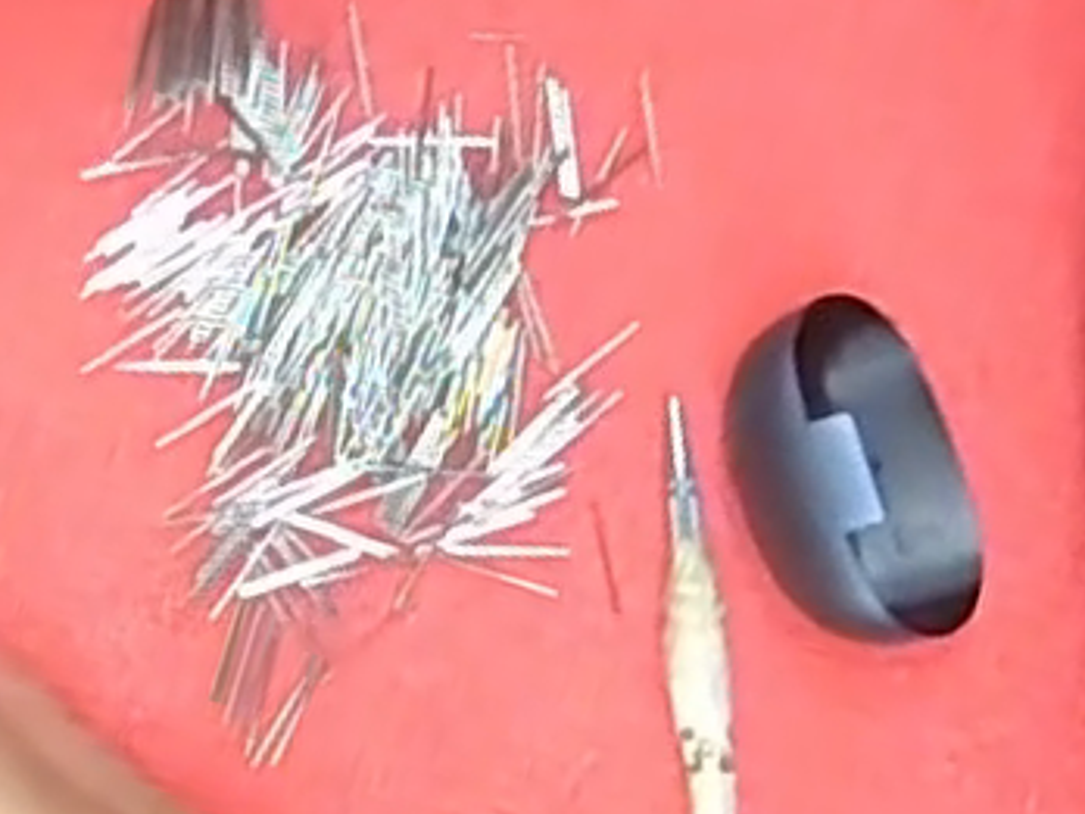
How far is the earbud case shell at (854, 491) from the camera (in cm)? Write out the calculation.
Opposite edges: (784, 314), (914, 643)
Physical size ≈ 5.9 cm
Apparent size = √((914 - 784)² + (643 - 314)²) = 354 px
Focal length ≈ 1890 px
Depth = focal length · physical size / apparent size = 1890 · 5.9 / 354 = 31.5 cm
